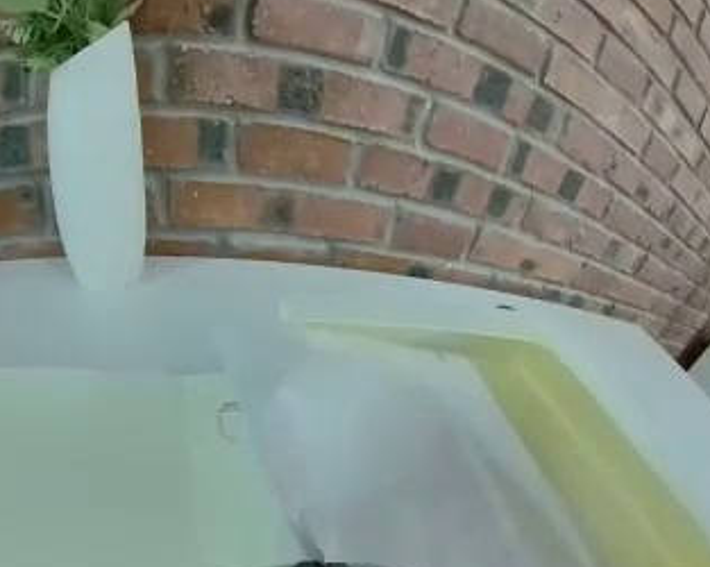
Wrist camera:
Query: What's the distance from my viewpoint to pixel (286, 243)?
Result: 37.5 centimeters
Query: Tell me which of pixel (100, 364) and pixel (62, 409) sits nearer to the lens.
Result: pixel (62, 409)
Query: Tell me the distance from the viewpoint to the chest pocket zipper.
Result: I don't see the chest pocket zipper anywhere in the frame.
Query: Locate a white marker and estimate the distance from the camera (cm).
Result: This image doesn't seem to have a white marker in it.
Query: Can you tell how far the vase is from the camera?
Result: 21.1 centimeters
